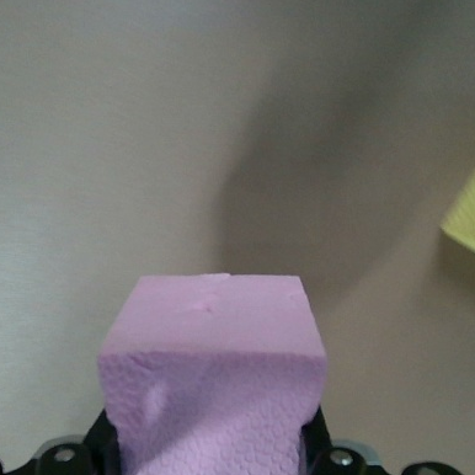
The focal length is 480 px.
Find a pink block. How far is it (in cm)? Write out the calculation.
Location: (212, 359)
Edges: (106, 403), (318, 403)
Apparent size = 318 - 106 = 212 px
Physical size ~ 5.6 cm
Distance from the camera = focal length * physical size / apparent size = 480 * 5.6 / 212 = 12.7 cm
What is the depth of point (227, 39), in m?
0.209
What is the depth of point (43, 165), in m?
0.216
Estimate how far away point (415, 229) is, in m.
0.239
